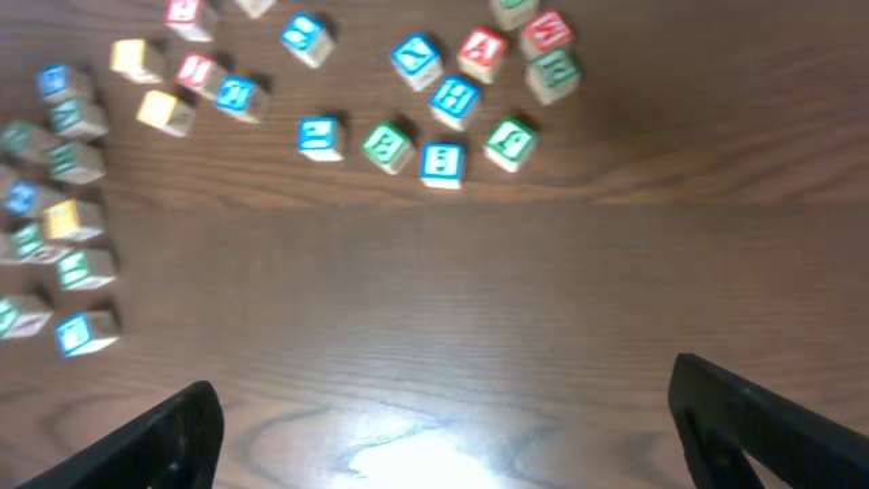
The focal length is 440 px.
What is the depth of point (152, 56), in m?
0.44
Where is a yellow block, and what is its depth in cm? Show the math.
Location: (158, 102)
Opposite edges: (150, 124), (163, 92)
Apparent size = sqrt((163 - 150)**2 + (124 - 92)**2) = 35 px
Actual size ~ 3.2 cm
Distance = focal length * actual size / apparent size = 440 * 3.2 / 35 = 40.2 cm
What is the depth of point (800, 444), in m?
0.06
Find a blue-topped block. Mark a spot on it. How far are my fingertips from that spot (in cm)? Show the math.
Where the fingertips would meet: at (429, 404), depth ~ 9.5 cm
Blue-topped block: at (441, 170), depth ~ 36.1 cm
Forward = object depth - fingertip depth = 36.1 - 9.5 = 26.6 cm
Right of the fingertips ~ 1.0 cm
Down from the fingertips ~ -9.4 cm
Distance = sqrt(forward**2 + right**2 + down**2) = sqrt(26.6**2 + 1.0**2 + (-9.4)**2) = 28.2 cm
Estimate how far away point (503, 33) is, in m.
0.40
